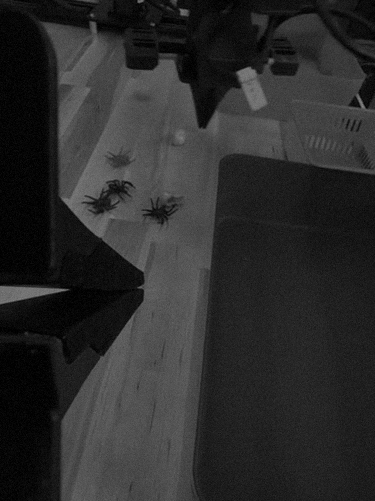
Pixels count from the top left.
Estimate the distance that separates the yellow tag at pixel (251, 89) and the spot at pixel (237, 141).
approximately 122 mm
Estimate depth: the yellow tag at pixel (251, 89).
approximately 308 mm
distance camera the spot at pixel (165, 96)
approximately 485 mm
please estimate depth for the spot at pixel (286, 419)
approximately 217 mm
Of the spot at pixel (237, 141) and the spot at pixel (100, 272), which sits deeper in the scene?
the spot at pixel (237, 141)
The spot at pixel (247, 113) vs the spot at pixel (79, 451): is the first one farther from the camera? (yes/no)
yes
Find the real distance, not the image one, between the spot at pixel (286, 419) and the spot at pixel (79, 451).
approximately 132 mm
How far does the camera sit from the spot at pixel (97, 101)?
approximately 458 mm
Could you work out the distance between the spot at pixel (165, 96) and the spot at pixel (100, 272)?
approximately 468 mm
